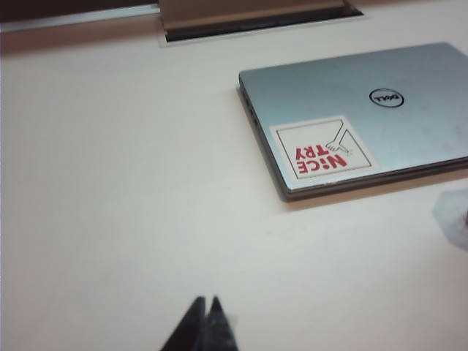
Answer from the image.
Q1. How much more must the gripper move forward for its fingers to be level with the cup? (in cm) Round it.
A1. 18cm.

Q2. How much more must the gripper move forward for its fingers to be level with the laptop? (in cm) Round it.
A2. 32cm.

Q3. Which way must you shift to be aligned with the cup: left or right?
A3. Right.

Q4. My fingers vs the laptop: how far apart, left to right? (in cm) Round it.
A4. Right: 15cm.

